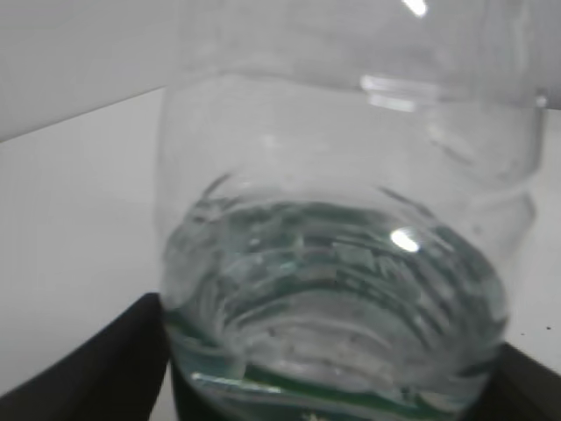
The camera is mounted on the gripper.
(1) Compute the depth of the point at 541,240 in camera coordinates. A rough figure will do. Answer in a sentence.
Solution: From the lens, the point at 541,240 is about 0.26 m away.
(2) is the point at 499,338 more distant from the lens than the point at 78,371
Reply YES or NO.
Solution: YES.
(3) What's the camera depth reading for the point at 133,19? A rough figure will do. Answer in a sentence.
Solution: Seen from the camera, the point at 133,19 lies at a depth of 0.47 m.
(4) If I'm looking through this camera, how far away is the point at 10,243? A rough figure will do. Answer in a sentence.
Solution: The distance from the camera to the point at 10,243 comes out to 0.23 m.
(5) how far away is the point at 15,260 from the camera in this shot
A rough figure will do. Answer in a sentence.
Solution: The scene depth at the point at 15,260 is 0.22 m.
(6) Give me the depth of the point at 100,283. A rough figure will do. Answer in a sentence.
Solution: From where the picture was taken, the point at 100,283 is about 0.21 m away.
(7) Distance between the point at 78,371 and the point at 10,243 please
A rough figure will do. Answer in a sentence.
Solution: Measured point to point, the point at 78,371 and the point at 10,243 are 0.19 m apart.
